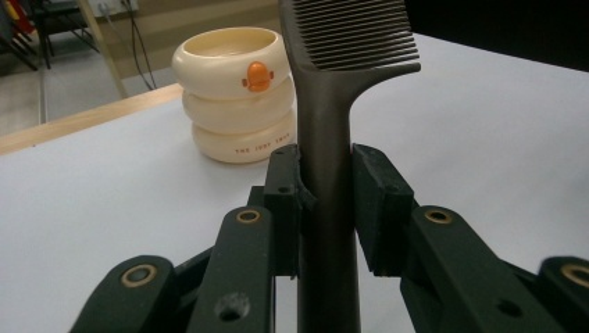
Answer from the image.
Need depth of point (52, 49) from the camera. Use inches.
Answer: 118 inches
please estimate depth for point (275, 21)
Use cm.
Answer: 161 centimetres
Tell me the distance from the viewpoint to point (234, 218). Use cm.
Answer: 7 centimetres
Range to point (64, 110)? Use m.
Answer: 1.96 metres
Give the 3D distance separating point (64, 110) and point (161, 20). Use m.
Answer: 1.14 metres
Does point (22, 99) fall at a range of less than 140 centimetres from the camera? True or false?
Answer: false
